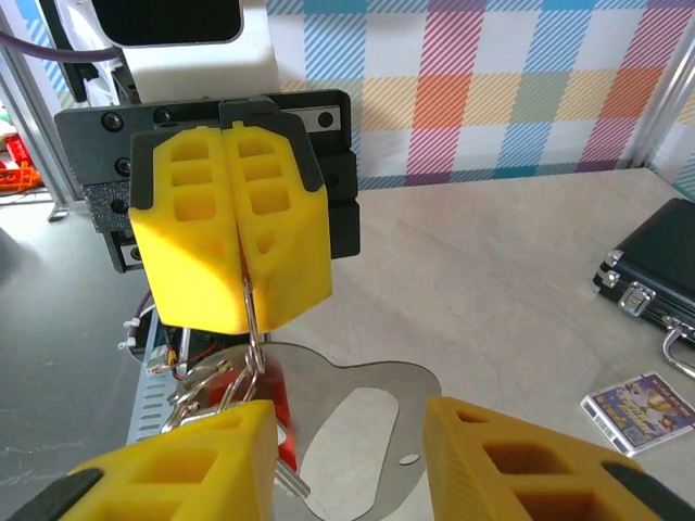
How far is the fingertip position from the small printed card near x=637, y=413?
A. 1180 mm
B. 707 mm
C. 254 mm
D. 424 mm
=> D
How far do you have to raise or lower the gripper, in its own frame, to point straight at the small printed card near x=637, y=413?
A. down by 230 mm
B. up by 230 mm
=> A
